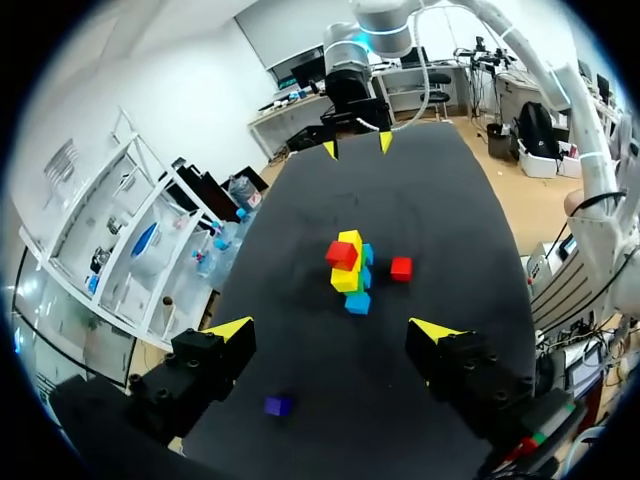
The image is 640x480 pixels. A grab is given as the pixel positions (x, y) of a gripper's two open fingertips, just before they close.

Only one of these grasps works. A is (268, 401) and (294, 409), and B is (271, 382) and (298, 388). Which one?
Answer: A

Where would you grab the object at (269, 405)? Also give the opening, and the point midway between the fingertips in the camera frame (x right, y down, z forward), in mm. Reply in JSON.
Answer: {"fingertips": [[268, 417], [289, 389]], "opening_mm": 72, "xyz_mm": [-86, 272, 275]}

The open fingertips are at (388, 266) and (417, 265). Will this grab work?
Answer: Yes

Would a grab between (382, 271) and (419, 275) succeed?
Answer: No

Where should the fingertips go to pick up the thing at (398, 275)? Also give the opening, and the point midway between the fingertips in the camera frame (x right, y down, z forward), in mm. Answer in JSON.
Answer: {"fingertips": [[387, 272], [417, 272]], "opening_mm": 53, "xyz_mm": [126, 49, 345]}

